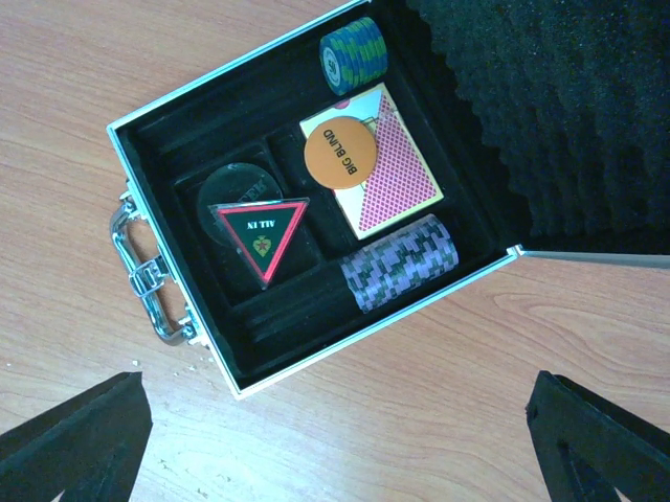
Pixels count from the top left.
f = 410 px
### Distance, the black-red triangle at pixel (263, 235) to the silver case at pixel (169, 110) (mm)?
Taking depth into account, the black-red triangle at pixel (263, 235) and the silver case at pixel (169, 110) are 109 mm apart.

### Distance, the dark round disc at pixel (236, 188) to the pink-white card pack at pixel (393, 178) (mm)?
Taking depth into account, the dark round disc at pixel (236, 188) and the pink-white card pack at pixel (393, 178) are 111 mm apart.

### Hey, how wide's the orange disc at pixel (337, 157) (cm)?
The true width of the orange disc at pixel (337, 157) is 5.0 cm.

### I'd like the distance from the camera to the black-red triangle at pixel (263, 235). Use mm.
The z-distance from the camera to the black-red triangle at pixel (263, 235) is 283 mm.

